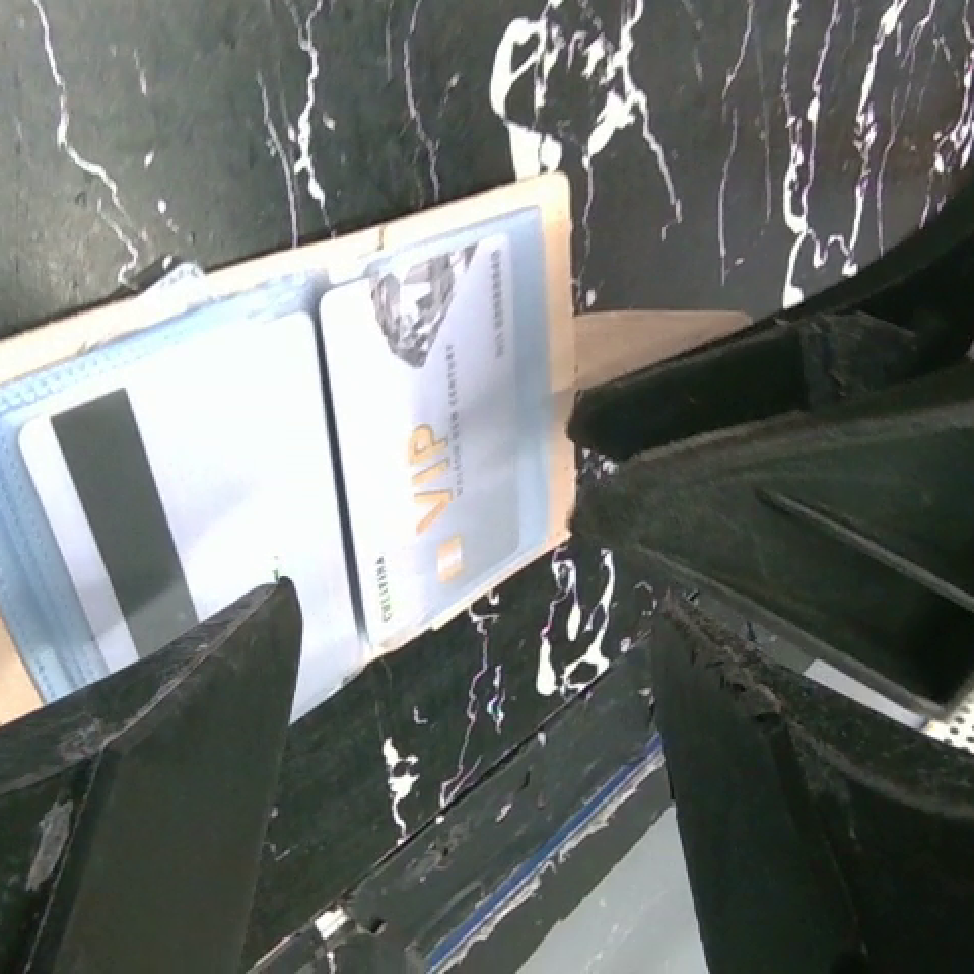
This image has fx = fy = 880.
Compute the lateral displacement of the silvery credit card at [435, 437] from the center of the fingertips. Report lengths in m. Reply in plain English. Should be 0.008 meters to the left.
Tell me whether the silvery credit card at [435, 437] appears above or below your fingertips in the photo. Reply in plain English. In the photo, the silvery credit card at [435, 437] is above the fingertips.
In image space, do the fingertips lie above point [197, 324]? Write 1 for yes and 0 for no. 0.
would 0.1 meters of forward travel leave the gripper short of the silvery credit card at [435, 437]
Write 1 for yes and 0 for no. 0
